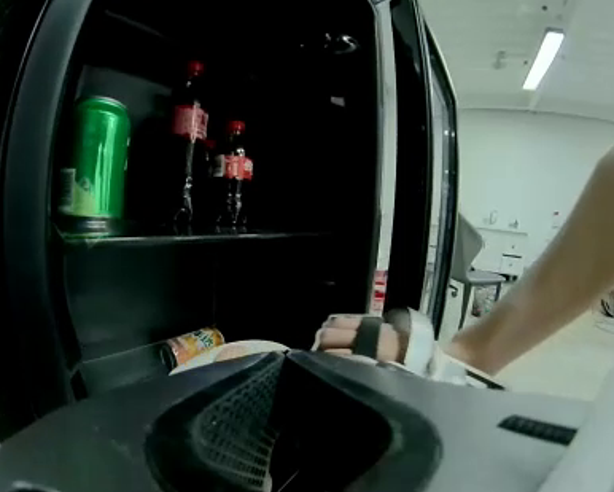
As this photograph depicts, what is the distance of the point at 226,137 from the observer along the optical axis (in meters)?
0.316

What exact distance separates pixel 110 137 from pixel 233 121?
0.620 ft

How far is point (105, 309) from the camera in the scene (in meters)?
0.295

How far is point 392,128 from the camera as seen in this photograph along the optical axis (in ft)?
1.049

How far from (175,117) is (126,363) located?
0.396 meters

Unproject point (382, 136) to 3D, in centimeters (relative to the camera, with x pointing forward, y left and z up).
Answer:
(28.3, -9.8, 13.8)

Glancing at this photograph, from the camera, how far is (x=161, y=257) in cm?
36.1

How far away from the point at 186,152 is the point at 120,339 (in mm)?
325

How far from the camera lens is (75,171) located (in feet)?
0.466

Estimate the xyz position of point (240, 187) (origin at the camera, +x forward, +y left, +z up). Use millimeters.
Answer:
(327, 94, 84)

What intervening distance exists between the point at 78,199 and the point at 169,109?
22.2cm

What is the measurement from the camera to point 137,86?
247 millimetres

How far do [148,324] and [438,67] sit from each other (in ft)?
2.423

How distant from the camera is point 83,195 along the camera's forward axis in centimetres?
14.9

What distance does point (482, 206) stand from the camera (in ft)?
10.865

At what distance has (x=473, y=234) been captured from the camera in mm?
1200

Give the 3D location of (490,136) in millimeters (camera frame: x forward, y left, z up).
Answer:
(3136, -2952, 1692)
